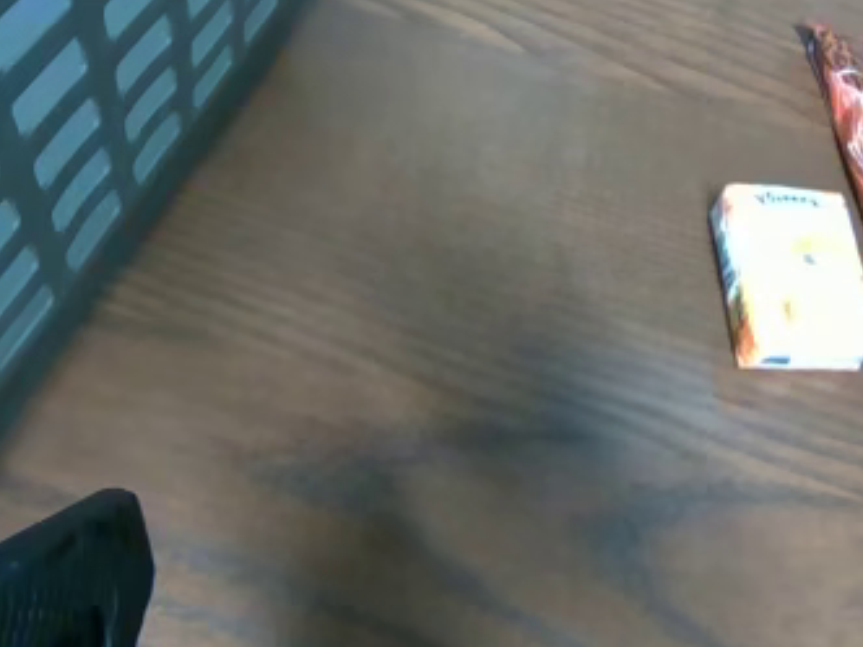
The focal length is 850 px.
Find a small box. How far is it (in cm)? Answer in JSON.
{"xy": [791, 268], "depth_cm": 33.5}
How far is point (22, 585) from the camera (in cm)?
7.5
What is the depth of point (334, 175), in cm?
34.5
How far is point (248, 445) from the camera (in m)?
0.283
